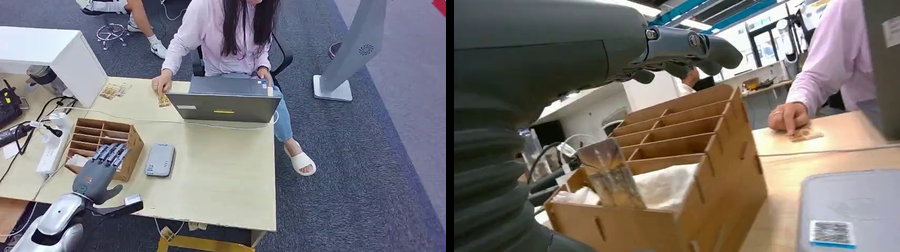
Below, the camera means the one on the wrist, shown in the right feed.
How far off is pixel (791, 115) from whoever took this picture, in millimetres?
513 mm

